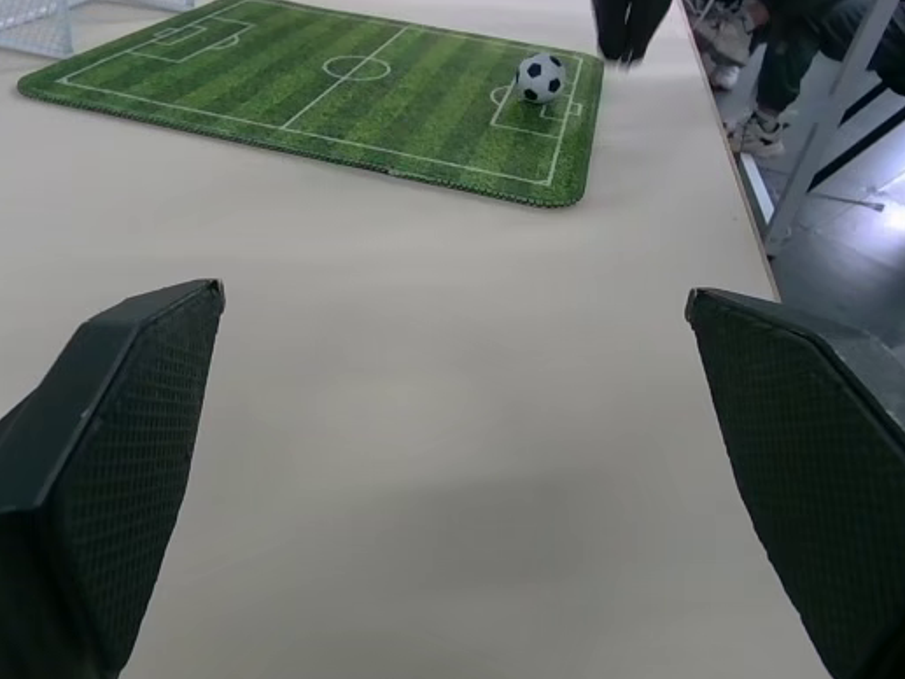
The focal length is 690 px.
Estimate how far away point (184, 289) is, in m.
0.094
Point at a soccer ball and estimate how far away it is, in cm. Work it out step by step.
Position in the image: (541, 74)
Endpoints: (540, 55), (540, 104)
Span in the image = 104 − 55 = 49 px
Real span ≈ 2.1 cm
Distance from the camera = focal length × real span ÷ span in the image = 690 × 2.1 ÷ 49 = 29.6 cm
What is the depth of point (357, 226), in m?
0.214
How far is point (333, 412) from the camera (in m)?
0.146
